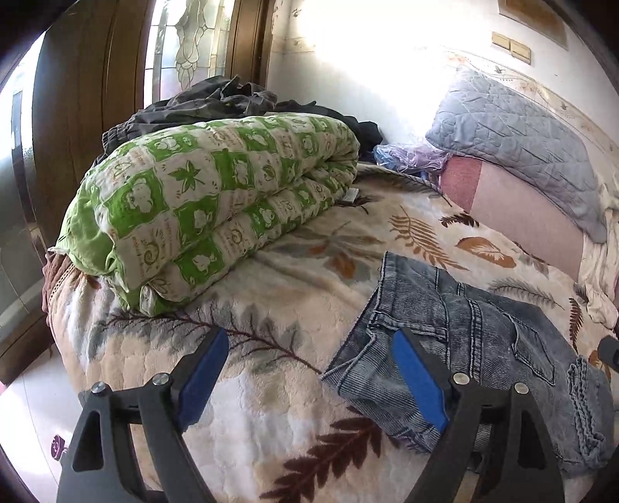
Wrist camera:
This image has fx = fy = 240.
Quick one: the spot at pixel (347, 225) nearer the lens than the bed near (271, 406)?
no
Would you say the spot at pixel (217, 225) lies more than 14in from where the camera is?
no
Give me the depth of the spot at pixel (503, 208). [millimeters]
about 455mm
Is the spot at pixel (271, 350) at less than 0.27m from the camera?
yes
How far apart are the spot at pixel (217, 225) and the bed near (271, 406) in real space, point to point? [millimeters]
about 158mm
